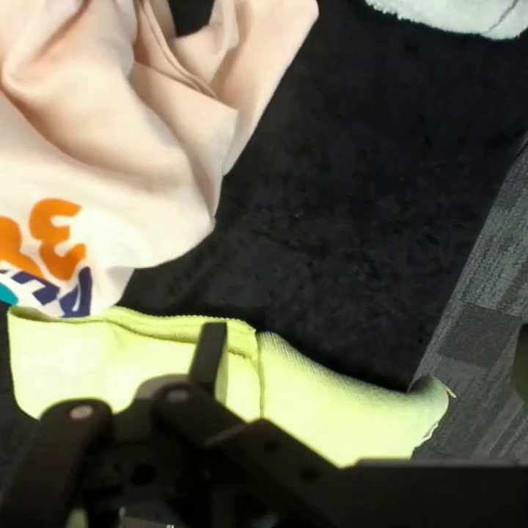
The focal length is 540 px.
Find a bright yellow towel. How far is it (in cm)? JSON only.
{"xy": [92, 356], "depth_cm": 31.3}
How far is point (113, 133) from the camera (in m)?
0.204
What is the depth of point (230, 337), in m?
0.310
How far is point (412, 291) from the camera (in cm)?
31.0
